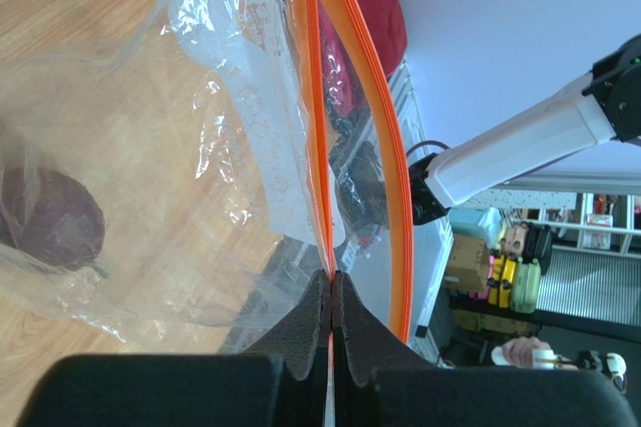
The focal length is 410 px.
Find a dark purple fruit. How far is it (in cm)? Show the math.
Position in the image: (43, 214)
Edge pixels: (27, 254), (66, 175)
Size in pixels = √((66 - 27)² + (254 - 175)²) = 88 px
Real size ≈ 5.6 cm
Depth = focal length · real size / size in pixels = 410 · 5.6 / 88 = 26.1 cm
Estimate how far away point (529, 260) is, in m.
3.81
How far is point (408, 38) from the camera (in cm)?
70.8
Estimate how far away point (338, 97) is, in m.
0.52
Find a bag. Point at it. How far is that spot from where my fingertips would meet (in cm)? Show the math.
Where the fingertips would meet: pixel (332, 280), depth ≈ 14.9 cm
Bag: pixel (524, 299), depth ≈ 366.9 cm
Forward = object depth - fingertip depth = 366.9 - 14.9 = 352.0 cm
Right of the fingertips ≈ 172.8 cm
Down from the fingertips ≈ 61.8 cm
Distance = √(forward² + right² + down²) = √(352.0² + 172.8² + 61.8²) = 397.0 cm
